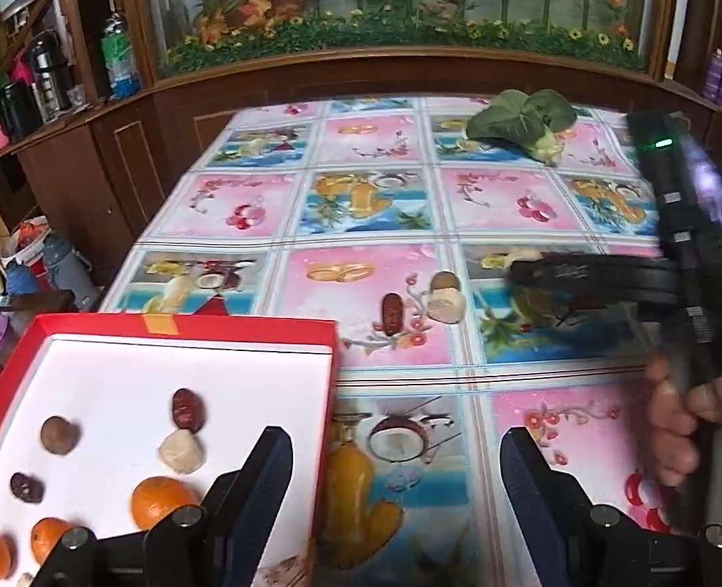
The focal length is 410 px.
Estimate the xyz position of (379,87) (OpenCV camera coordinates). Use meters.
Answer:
(0.047, -0.659, 1.211)

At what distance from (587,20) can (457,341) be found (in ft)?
4.780

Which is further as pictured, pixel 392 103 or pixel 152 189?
pixel 152 189

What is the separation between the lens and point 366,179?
1.463 feet

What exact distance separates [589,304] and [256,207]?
1.078 ft

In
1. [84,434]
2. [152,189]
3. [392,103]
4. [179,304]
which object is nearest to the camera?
[84,434]

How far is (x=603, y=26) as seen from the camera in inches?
41.50

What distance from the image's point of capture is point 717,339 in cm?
12.0

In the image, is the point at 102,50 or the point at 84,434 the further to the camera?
the point at 102,50

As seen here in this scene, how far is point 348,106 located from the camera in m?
0.595

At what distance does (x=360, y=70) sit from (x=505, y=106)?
859mm

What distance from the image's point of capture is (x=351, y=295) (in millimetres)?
313

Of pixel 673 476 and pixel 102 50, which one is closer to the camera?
pixel 673 476

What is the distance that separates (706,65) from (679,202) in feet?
5.367

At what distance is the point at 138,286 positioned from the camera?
32.9 cm

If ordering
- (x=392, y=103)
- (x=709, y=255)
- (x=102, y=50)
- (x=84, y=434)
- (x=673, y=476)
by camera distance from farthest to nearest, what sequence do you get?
(x=102, y=50), (x=392, y=103), (x=84, y=434), (x=673, y=476), (x=709, y=255)

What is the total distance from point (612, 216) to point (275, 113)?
510 mm

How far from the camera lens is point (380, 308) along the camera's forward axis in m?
0.301

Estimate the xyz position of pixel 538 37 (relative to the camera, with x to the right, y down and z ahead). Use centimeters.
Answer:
(57.2, -88.2, 111.7)

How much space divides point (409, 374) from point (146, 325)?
0.183 meters

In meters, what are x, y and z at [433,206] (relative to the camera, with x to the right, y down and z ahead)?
(0.070, -0.086, 0.397)

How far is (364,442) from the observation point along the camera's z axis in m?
0.223

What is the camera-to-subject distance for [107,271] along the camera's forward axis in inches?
59.77
